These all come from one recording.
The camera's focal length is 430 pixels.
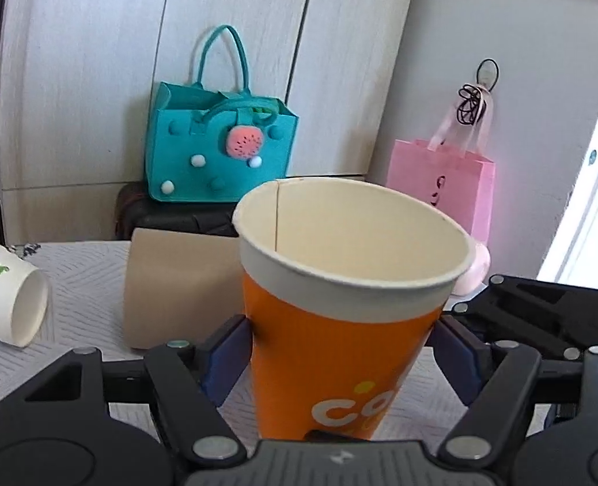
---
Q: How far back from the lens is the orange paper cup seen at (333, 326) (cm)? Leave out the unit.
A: 12.3
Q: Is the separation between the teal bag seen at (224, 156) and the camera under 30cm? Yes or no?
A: No
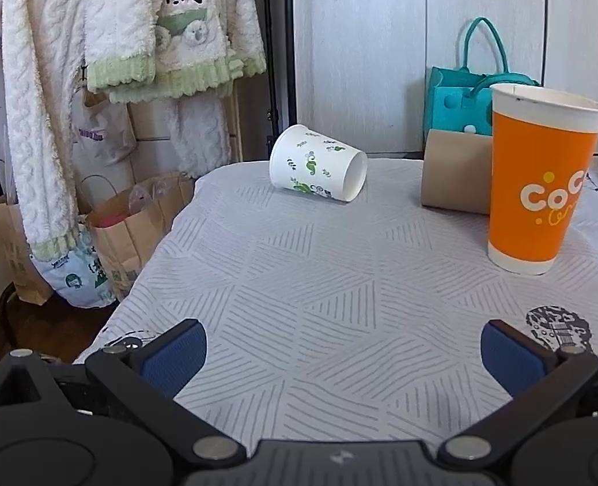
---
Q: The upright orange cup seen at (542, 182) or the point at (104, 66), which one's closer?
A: upright orange cup seen at (542, 182)
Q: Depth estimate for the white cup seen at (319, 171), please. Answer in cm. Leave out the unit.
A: 40.8
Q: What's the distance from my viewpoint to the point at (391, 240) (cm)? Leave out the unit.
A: 35.6
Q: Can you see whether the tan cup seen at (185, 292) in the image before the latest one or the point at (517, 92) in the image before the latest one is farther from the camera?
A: point at (517, 92) in the image before the latest one
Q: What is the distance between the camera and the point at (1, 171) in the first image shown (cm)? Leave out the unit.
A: 75.9
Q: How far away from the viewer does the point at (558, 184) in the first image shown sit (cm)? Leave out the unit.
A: 78.8
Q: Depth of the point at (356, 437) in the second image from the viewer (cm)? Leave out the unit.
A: 19.0
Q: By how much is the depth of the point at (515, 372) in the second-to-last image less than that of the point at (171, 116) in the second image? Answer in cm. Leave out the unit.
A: 95.6
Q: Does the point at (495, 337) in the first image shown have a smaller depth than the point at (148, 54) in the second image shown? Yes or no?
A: Yes
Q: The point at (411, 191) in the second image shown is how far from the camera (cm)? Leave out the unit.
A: 44.0
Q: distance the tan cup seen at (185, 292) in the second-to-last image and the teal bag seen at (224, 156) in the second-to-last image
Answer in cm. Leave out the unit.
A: 62.5
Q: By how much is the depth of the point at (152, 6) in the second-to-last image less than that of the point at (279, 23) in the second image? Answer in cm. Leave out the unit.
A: 27.4
